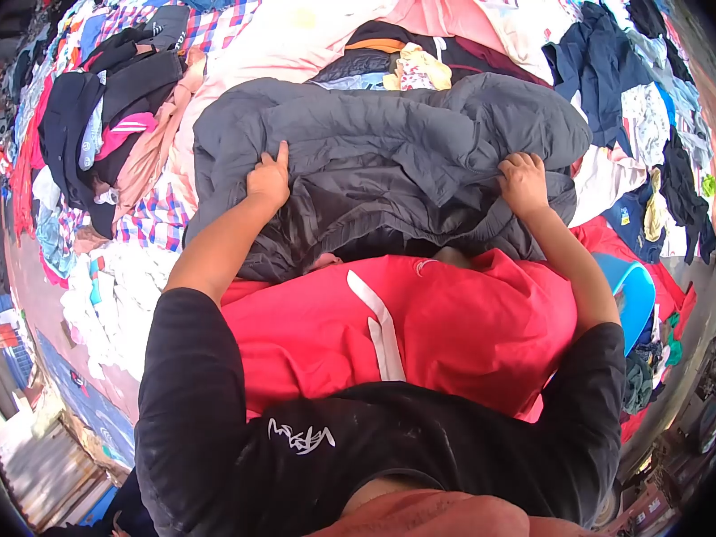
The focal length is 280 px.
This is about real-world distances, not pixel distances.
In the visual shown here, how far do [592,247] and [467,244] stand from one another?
1.836 feet

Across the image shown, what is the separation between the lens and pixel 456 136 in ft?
1.588

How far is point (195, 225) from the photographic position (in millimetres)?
457

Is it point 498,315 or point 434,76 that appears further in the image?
point 434,76

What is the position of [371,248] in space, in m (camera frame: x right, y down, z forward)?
(0.033, -0.047, 0.664)

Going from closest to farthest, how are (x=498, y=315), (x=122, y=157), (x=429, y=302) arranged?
(x=498, y=315) < (x=429, y=302) < (x=122, y=157)

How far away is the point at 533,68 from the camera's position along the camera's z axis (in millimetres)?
409

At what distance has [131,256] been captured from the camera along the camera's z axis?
86.9 centimetres

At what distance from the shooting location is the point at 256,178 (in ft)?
1.625

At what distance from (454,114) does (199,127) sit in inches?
23.36

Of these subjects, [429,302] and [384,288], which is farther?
[384,288]

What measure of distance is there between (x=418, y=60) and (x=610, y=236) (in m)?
0.819

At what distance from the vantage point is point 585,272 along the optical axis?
31.8 cm

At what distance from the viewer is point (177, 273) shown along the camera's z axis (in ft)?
0.977

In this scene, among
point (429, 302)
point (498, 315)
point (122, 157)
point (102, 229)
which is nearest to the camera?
point (498, 315)

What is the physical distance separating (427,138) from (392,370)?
1.496ft

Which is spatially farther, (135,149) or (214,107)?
(135,149)

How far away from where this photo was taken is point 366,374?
1.420 ft

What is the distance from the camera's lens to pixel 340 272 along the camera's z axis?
0.546 meters

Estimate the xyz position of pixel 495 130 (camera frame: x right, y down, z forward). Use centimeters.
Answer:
(30.4, -29.8, 49.1)

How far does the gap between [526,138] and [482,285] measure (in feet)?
1.140

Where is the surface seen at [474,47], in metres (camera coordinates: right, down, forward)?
(0.296, -0.541, 0.468)

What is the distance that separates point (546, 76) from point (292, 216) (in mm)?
697
